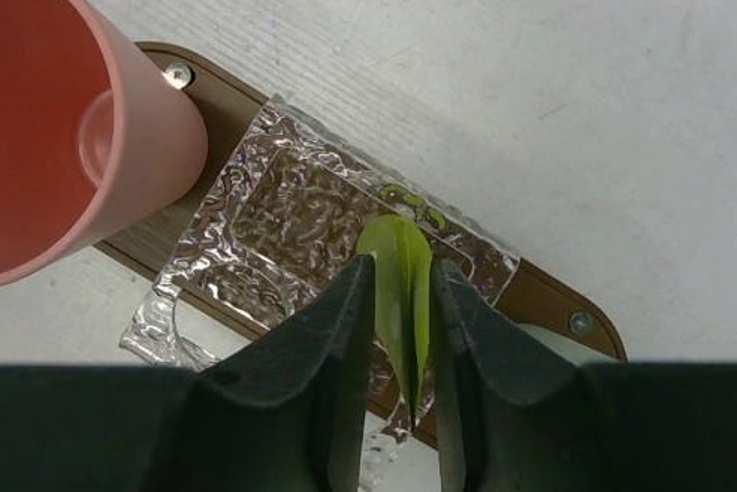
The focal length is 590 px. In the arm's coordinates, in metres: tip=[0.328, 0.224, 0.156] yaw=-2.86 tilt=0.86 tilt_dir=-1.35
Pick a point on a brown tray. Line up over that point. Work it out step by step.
Brown tray: pixel (535, 298)
Where the gripper would land: (399, 272)
Offset right in the image ≈ 0.072 m
Offset up in the image ≈ -0.031 m
Image right, in the arm's axes = (cos(yaw), sin(yaw)) = (cos(-2.86), sin(-2.86)) = (-0.961, -0.278)
Image up, in the arm's axes = (-sin(yaw), cos(yaw)) = (0.278, -0.961)
Move = offset right * image right + offset up * image up = 0.072 * (-0.961, -0.278) + (-0.031) * (0.278, -0.961) = (-0.078, 0.010) m
Goal = tip + move = (0.328, 0.224) + (-0.078, 0.010) = (0.250, 0.234) m
Length of the move = sqrt((-0.078)^2 + 0.010^2) = 0.079 m
Lined up to begin with (within 0.02 m)? 0.079 >= 0.02, so no
